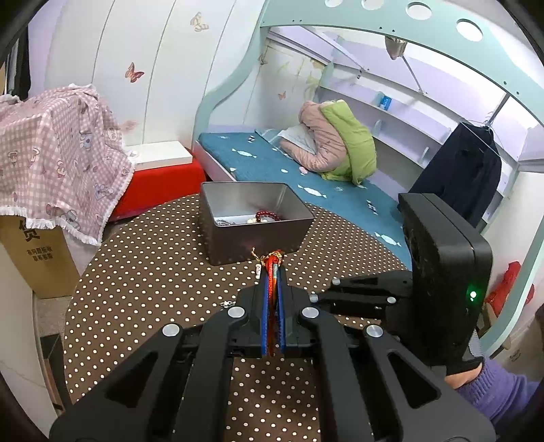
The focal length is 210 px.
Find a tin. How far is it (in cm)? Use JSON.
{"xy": [252, 241], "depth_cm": 25.8}
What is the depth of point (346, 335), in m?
0.070
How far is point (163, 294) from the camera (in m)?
0.201
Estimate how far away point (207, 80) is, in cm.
115.3
